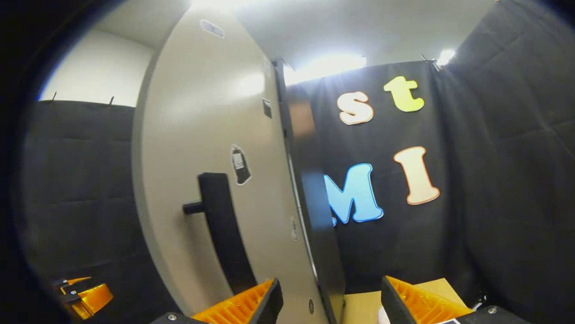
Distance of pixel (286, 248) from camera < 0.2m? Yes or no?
No

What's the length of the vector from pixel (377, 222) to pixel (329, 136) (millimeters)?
Close to 533mm.

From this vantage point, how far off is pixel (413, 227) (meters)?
I'd estimate 0.739m.

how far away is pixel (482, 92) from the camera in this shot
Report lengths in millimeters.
The camera is 532mm from pixel (482, 92).

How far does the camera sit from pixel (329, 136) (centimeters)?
Pixel (329, 136) sits about 103.7cm away.

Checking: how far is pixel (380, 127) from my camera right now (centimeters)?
It's about 94.4cm away.

